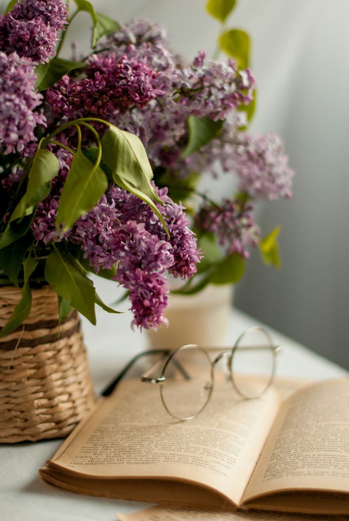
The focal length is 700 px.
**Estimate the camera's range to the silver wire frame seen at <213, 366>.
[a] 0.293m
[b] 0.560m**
b

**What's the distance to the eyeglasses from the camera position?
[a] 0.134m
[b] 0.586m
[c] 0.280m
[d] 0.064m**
b

